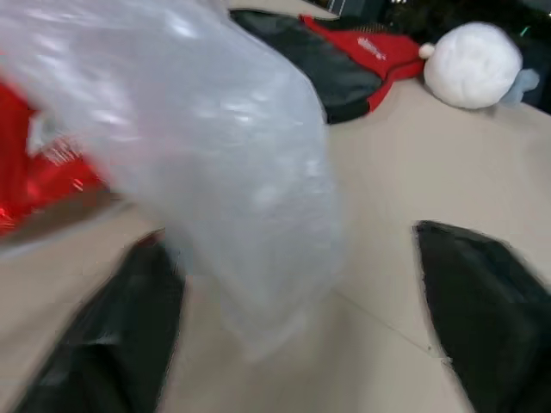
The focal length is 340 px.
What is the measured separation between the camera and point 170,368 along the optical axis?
88 millimetres

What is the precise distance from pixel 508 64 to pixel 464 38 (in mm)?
47

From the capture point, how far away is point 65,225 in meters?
0.15

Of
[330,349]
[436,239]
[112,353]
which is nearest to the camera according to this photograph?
[112,353]

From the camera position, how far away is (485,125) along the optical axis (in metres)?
0.34

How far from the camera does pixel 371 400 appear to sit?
0.12 m

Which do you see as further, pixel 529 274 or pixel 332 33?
pixel 332 33

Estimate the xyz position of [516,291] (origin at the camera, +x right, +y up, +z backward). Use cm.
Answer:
(4.5, -1.6, -6.1)

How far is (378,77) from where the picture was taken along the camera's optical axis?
1.000 ft

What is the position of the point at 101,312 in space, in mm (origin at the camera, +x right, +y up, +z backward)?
(-31, -20, -62)

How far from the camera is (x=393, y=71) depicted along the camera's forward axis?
323 mm

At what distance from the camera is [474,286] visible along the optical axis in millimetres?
69

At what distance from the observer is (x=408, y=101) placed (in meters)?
0.34

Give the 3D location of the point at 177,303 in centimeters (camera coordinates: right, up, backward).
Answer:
(-2.4, -2.5, -8.8)

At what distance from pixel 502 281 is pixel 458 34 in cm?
34.5

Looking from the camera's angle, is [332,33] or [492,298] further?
[332,33]

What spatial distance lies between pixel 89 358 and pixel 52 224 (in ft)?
0.37

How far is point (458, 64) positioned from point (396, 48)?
0.216 feet

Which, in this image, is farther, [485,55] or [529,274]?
[485,55]

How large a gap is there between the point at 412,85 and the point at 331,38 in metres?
0.10

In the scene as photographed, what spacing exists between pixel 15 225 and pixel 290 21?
31.5 cm

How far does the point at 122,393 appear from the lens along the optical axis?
6.3 cm

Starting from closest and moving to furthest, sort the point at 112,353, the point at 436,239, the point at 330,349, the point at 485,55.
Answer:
1. the point at 112,353
2. the point at 436,239
3. the point at 330,349
4. the point at 485,55
